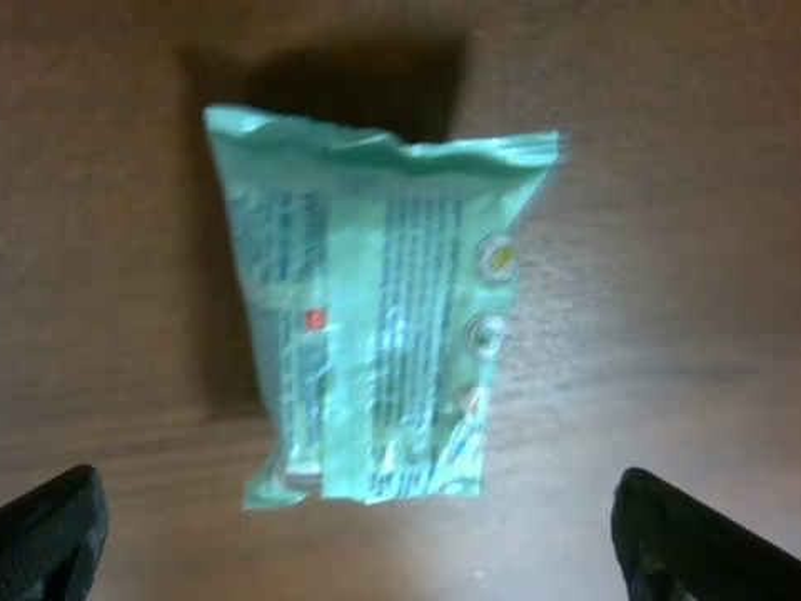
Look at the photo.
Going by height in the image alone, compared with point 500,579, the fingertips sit higher.
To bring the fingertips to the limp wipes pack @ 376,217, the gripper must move 0 cm to the right, 4 cm up and 5 cm forward.
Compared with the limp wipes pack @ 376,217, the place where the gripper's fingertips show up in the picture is lower.
